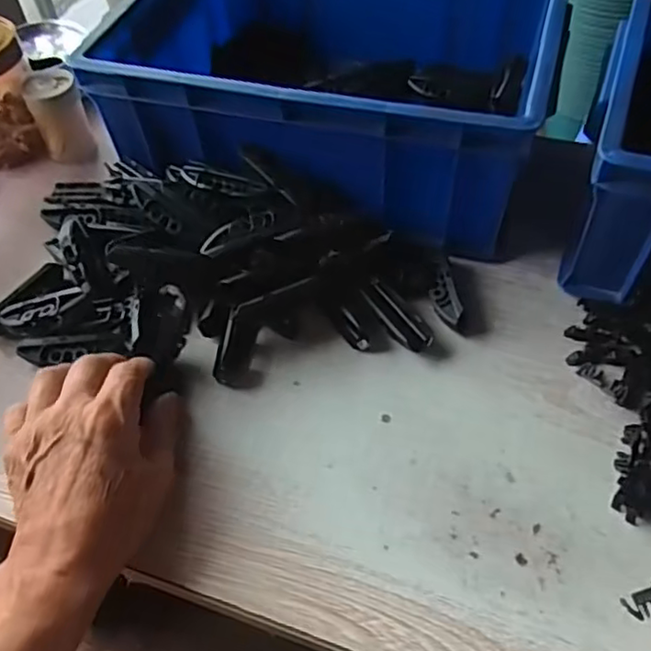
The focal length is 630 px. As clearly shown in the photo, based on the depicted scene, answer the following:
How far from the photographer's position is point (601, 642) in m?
0.331

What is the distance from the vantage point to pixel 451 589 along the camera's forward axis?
1.145 feet

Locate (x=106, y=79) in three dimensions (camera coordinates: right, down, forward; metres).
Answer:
(-0.163, -0.183, 0.462)

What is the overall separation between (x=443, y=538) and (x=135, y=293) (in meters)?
0.270

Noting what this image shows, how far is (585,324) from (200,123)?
313 mm

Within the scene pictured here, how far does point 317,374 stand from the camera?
1.439 feet

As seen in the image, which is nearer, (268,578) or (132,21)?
(268,578)

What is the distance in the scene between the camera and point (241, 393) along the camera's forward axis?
429 millimetres

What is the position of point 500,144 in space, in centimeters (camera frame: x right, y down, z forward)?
(11.1, -11.5, 40.4)

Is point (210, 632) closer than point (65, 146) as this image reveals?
No

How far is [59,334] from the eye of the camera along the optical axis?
43.4cm

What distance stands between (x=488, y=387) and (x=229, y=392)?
173 mm

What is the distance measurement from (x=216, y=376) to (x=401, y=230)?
0.578 ft

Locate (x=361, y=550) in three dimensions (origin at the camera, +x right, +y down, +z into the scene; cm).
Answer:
(2.0, 12.9, 36.3)

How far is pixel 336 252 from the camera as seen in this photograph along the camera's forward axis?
464 mm

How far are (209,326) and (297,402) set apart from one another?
8.5 cm

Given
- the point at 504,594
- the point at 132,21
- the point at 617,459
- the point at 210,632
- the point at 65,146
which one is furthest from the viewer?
the point at 210,632

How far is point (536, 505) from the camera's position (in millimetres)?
376

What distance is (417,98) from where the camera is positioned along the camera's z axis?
1.975 feet

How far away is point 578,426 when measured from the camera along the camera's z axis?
405 millimetres

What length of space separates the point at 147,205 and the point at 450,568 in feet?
1.031

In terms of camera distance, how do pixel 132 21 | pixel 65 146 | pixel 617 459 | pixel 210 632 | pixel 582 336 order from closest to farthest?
pixel 617 459
pixel 582 336
pixel 132 21
pixel 65 146
pixel 210 632

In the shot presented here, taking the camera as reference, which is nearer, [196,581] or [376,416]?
[196,581]
